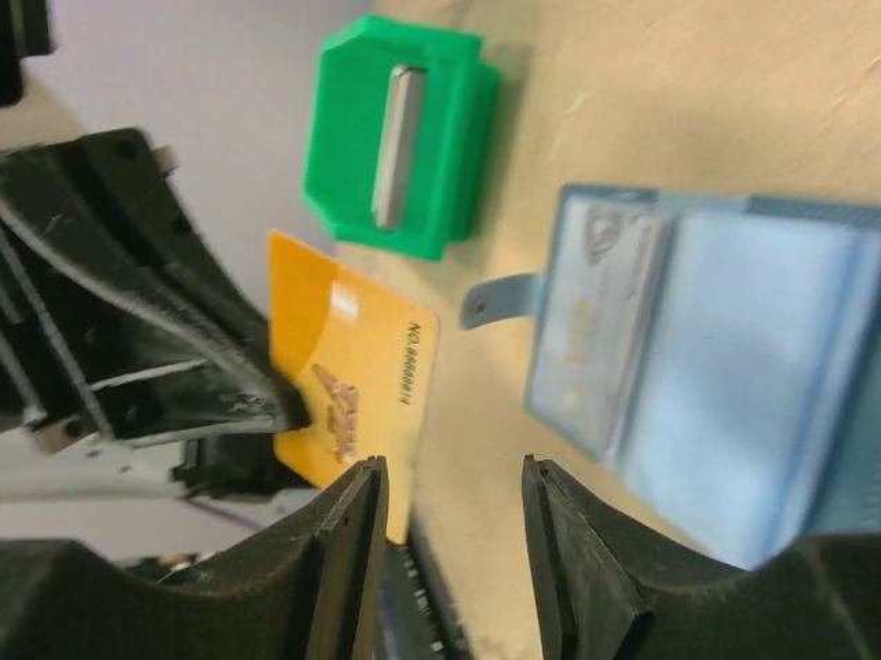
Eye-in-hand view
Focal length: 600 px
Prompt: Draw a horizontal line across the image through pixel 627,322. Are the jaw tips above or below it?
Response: Below.

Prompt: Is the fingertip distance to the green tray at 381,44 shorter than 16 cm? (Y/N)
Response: N.

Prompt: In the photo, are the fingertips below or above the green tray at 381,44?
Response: Below.

